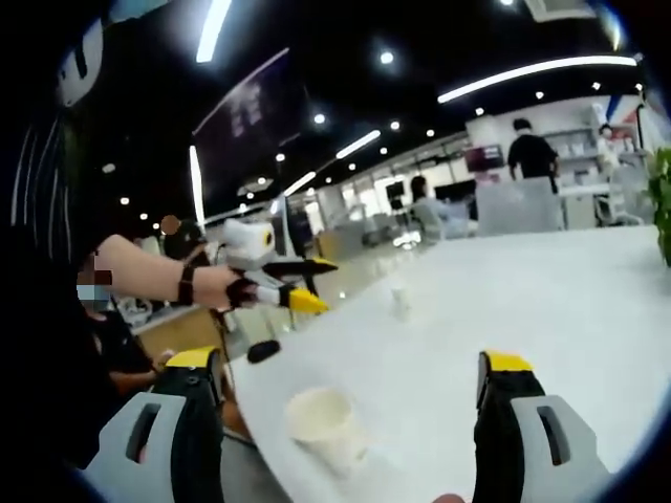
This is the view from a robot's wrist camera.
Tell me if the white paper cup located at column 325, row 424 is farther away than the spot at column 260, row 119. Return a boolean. false
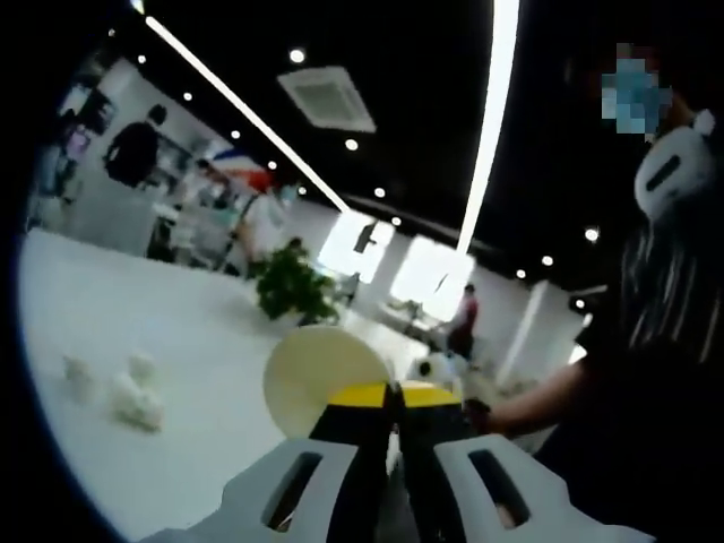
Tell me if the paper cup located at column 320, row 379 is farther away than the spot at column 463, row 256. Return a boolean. false
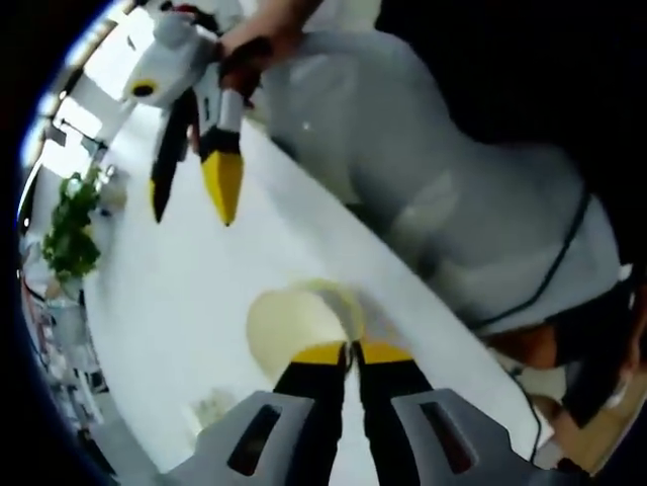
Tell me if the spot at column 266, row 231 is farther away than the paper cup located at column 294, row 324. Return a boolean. true
